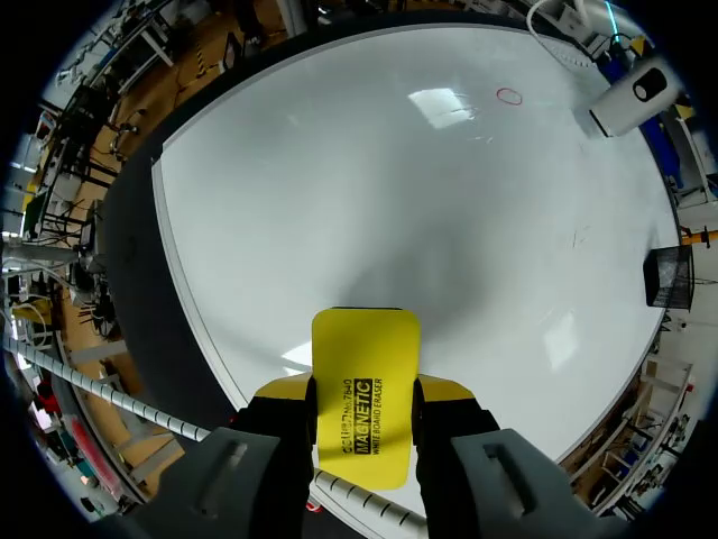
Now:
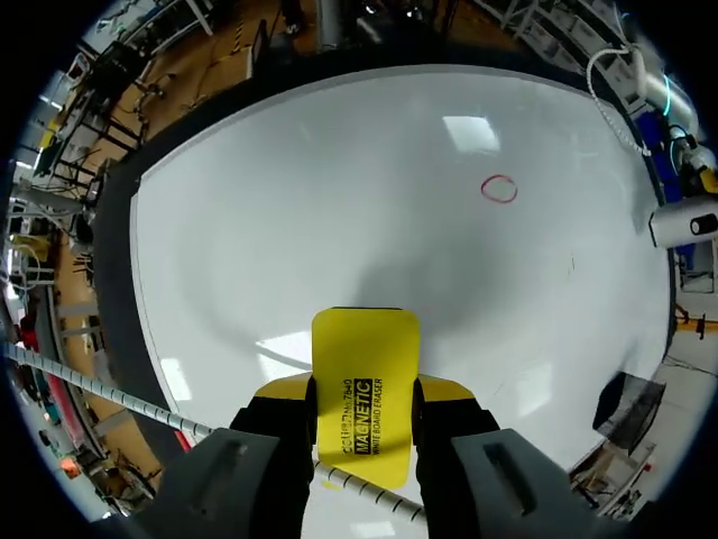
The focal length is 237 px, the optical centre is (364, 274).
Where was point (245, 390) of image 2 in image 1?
hidden
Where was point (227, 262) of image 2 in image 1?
[295, 169]
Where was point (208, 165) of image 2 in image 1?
[251, 106]
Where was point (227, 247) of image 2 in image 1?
[292, 157]
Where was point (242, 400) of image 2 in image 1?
hidden
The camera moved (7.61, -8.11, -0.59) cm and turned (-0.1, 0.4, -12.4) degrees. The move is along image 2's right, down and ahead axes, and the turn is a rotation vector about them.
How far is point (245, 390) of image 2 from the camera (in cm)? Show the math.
In image 1: hidden, so can't triangulate
Depth by eye ≈ 16.8 cm
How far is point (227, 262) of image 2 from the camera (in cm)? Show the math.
In image 1: (295, 169)
Lens distortion: too large to triangulate
Depth by eye ≈ 17.0 cm
